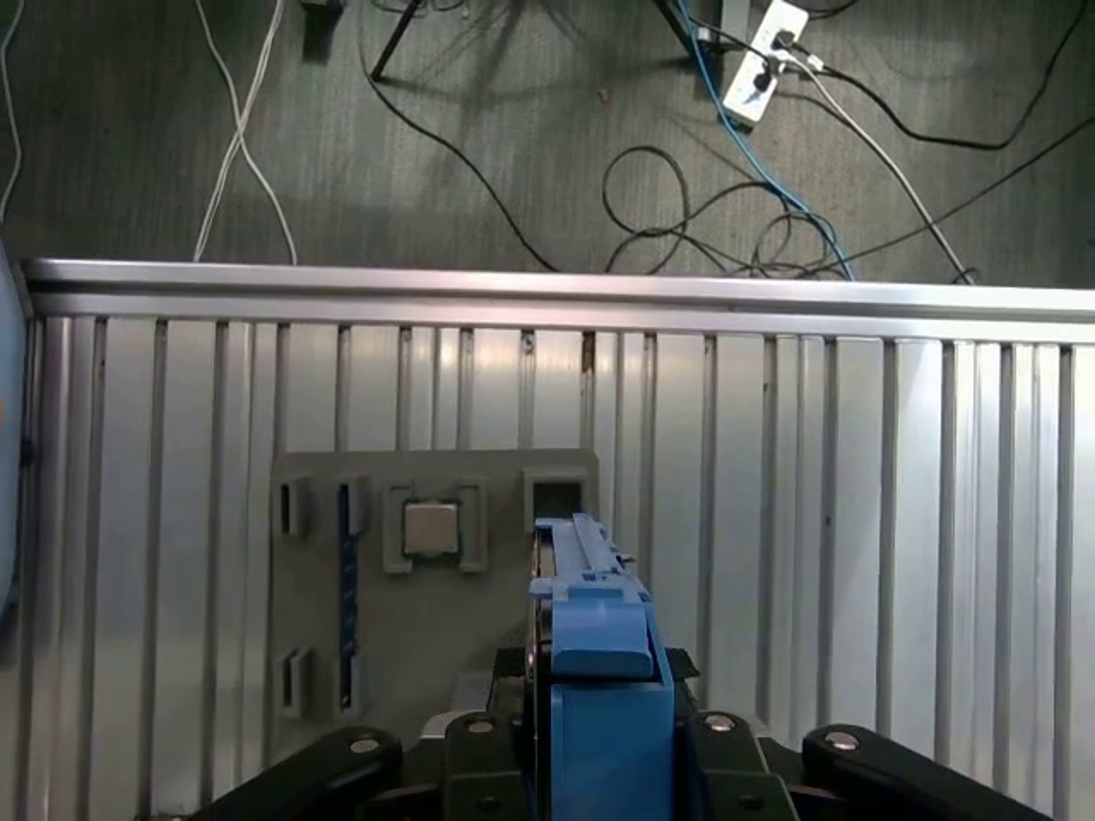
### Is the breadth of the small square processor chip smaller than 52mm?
yes

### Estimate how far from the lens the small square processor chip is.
420mm

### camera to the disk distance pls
121mm

